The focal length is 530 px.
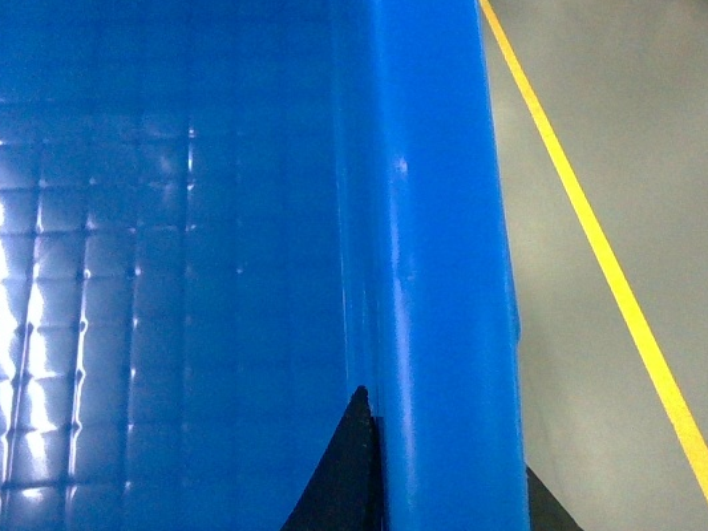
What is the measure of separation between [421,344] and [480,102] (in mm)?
34

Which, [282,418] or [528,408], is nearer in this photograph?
[282,418]

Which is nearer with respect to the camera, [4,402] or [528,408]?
[4,402]

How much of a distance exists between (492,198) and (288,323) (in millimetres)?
166

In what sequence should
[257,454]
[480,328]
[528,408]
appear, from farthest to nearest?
[528,408] → [257,454] → [480,328]

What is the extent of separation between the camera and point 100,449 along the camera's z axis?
206 millimetres

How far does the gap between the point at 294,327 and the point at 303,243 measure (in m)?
0.037

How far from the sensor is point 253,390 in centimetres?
21.5

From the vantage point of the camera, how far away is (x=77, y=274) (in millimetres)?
230

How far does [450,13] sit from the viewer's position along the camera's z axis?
7.7cm

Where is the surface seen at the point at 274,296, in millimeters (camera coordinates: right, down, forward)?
(-33, 13, 226)

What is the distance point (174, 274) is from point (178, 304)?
1.4 cm

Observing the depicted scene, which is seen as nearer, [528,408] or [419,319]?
[419,319]

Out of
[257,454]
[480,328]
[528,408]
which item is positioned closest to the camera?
[480,328]

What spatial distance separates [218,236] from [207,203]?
16 millimetres

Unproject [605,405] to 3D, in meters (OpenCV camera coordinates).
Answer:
(0.566, 0.317, 1.167)

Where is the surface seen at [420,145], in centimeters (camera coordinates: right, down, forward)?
(0.9, -1.6, 7.1)

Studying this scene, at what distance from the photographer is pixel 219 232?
0.761 ft

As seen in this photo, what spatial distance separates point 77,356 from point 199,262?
0.062m

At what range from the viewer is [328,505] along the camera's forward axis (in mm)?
64

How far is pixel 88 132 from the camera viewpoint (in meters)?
0.246

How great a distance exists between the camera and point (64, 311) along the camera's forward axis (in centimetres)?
22.6

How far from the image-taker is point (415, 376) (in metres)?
0.066
